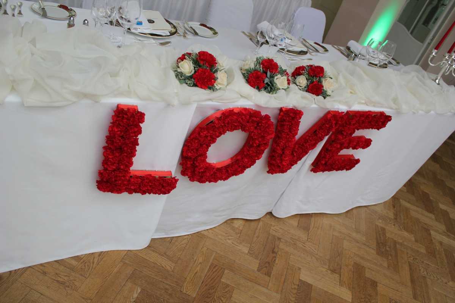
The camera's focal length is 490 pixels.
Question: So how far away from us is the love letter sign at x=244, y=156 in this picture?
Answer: About 80.2 inches

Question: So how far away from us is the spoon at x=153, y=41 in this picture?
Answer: About 81.8 inches

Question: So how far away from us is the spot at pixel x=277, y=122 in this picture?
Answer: About 80.4 inches

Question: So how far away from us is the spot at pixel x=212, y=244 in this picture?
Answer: About 92.8 inches

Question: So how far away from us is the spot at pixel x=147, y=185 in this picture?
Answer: About 72.6 inches

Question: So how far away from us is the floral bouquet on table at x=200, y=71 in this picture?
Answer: About 69.3 inches

